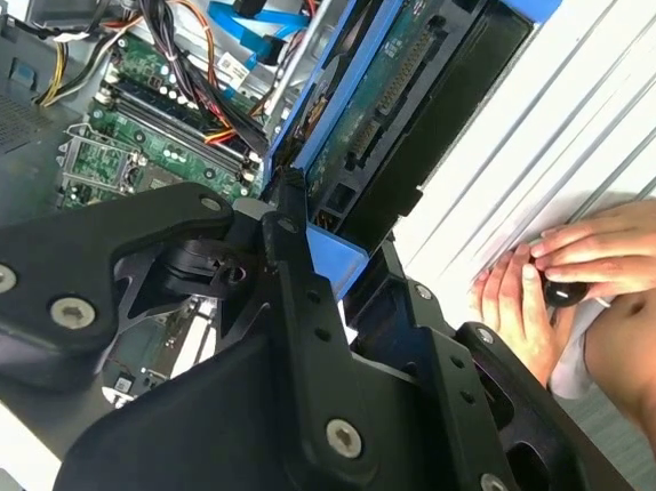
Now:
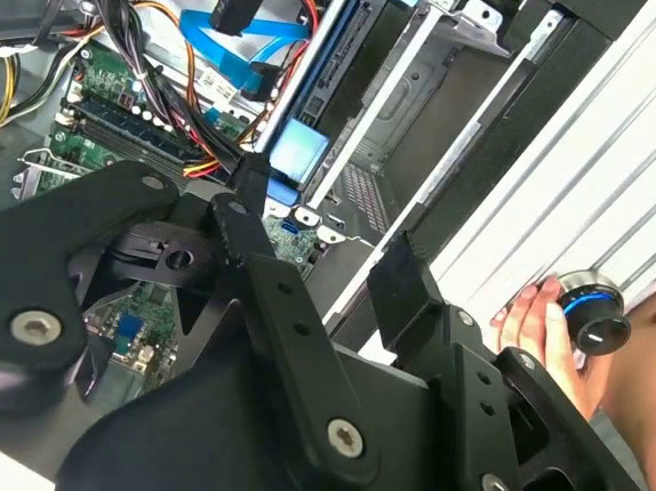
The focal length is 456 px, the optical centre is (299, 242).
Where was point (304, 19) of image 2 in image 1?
[305, 12]
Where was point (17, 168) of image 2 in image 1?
[63, 139]
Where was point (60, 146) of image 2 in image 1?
[97, 122]
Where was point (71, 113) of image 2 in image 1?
[108, 93]
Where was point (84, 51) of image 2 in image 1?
[120, 41]
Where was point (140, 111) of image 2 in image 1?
[166, 91]
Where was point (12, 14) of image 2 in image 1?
[73, 7]
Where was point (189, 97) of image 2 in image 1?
[209, 78]
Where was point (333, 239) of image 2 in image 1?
hidden
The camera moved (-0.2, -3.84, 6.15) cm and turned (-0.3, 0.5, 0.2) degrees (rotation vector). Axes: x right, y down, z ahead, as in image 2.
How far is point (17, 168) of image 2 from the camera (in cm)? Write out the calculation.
Match in image 1: (63, 139)
Lens distortion: small
Without the rotation = (63, 139) rotated by (0.3, -0.5, -0.2) degrees = (57, 137)
Disparity in x = 57 - 17 = 40 px
Pixels from centre = 57 - 299 = -242 px
Depth = (focal length * move right - pixels from centre * move ahead) / disparity = (456 * (-0.2) - (-242) * 6.15) / 40 = (-91.2 - (-1488.3)) / 40 = 1397.1 / 40 = 34.9 cm
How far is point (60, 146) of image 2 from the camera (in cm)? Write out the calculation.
Match in image 1: (97, 122)
Lens distortion: small
Without the rotation = (97, 122) rotated by (0.3, -0.5, -0.2) degrees = (92, 120)
Disparity in x = 92 - 60 = 32 px
Pixels from centre = 92 - 299 = -207 px
Depth = (focal length * move right - pixels from centre * move ahead) / disparity = (456 * (-0.2) - (-207) * 6.15) / 32 = (-91.2 - (-1273.05)) / 32 = 1181.85 / 32 = 36.9 cm
